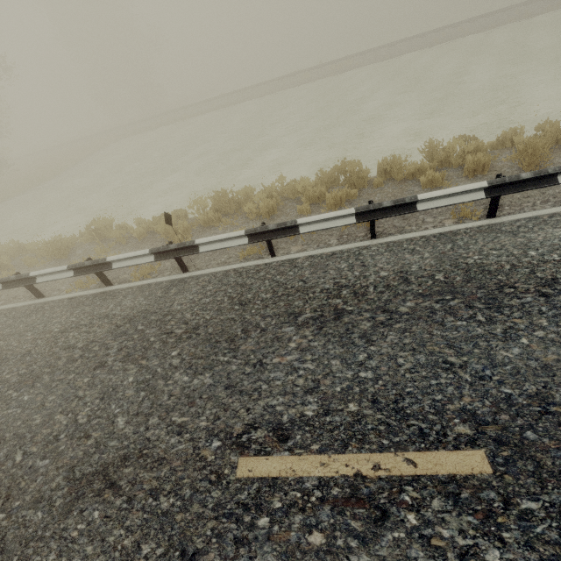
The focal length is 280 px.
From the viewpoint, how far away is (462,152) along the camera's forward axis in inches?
266

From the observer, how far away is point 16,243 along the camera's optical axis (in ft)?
33.8

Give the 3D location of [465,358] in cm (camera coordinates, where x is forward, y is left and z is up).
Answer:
(304, -200, -84)

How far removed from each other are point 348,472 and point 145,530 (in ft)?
6.39

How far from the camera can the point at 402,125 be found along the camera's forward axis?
12117 millimetres

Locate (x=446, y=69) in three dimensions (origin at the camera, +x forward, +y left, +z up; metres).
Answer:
(19.36, -11.46, 14.55)

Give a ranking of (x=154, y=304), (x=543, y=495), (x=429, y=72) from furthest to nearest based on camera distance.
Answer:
1. (x=429, y=72)
2. (x=154, y=304)
3. (x=543, y=495)

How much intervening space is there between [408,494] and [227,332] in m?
2.86

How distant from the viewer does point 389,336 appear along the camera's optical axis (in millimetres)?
3490

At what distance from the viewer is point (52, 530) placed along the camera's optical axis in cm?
278

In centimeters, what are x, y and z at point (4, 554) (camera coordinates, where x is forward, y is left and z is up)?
(273, 268, -266)

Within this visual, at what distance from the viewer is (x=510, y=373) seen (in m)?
2.81

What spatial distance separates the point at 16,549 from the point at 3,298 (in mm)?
7423

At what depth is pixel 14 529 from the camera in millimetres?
2881

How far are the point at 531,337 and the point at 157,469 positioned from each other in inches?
167

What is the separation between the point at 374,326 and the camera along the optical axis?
3662 mm

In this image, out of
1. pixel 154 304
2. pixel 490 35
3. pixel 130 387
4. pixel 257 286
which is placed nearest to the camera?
pixel 130 387

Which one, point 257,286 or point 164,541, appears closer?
point 164,541

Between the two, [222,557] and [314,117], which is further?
[314,117]

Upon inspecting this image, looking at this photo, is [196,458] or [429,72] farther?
[429,72]

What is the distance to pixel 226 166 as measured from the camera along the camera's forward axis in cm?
1416

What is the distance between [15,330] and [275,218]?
6.21 metres
